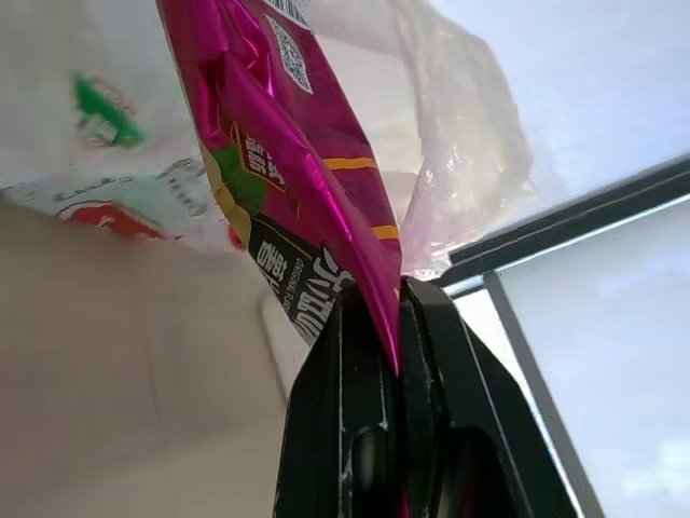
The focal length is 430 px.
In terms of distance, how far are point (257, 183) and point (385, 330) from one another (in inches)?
2.25

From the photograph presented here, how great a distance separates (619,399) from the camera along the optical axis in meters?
0.697

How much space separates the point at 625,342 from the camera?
0.706 metres

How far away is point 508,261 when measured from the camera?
735 millimetres

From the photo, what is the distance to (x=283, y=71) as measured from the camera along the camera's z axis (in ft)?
0.359

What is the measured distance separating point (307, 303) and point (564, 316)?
0.745 metres

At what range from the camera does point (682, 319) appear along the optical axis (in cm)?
68.7

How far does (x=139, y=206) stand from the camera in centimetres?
28.3

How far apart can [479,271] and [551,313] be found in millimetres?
147

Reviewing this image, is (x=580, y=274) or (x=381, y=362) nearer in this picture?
(x=381, y=362)

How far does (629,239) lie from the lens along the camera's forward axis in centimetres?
72.1

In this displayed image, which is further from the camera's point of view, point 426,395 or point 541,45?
point 541,45

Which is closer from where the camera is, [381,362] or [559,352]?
[381,362]

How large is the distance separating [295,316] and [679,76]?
71.8 centimetres

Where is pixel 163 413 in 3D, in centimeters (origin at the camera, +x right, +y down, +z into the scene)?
(-11.2, 9.9, 26.8)

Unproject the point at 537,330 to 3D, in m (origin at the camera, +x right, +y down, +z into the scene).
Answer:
(0.347, 0.126, 0.741)

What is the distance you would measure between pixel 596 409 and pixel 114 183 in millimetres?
782

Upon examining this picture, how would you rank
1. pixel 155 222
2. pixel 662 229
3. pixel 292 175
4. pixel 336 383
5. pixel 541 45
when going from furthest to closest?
pixel 662 229
pixel 541 45
pixel 155 222
pixel 292 175
pixel 336 383

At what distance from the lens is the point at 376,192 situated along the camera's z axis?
115mm

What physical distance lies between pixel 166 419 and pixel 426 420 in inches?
10.01

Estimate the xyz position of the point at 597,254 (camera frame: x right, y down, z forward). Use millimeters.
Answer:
(448, -8, 731)

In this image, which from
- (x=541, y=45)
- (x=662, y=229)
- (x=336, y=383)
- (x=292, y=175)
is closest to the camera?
(x=336, y=383)

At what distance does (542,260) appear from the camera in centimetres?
75.5
